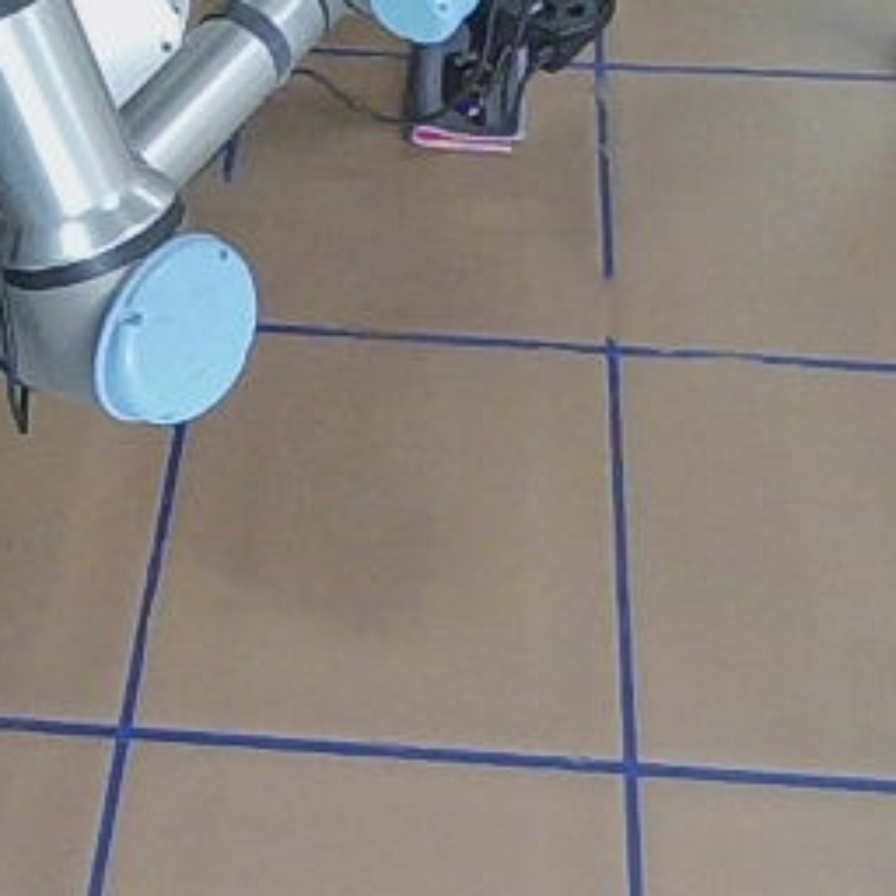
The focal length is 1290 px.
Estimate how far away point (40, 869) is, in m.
0.96
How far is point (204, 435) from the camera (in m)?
1.18
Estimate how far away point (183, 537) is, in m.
1.12
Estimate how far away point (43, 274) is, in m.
0.73
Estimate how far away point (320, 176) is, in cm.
136.0
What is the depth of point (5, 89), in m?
0.69
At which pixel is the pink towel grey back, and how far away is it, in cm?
(435, 134), 139.1 cm
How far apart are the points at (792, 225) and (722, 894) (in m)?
0.68
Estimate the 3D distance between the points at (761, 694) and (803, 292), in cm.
42.9
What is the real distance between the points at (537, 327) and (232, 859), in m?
0.56
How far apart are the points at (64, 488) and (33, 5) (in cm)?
56.6
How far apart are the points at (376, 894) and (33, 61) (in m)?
0.64
